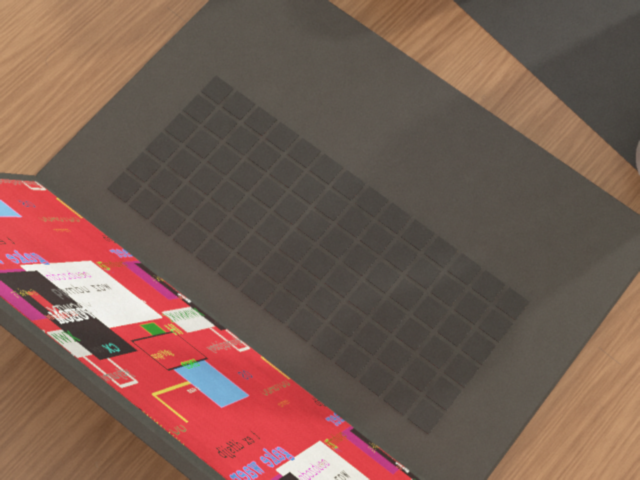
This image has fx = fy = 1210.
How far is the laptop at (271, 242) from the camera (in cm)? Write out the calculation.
Physical size ≈ 35.0 cm
Endpoints: (96, 114), (524, 427)
Apparent size = √((524 - 96)² + (427 - 114)²) = 530 px
Depth = focal length × physical size / apparent size = 1210 × 35.0 / 530 = 79.9 cm
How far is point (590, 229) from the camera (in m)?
0.803
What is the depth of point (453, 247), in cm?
79.3
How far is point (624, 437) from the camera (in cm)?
76.2
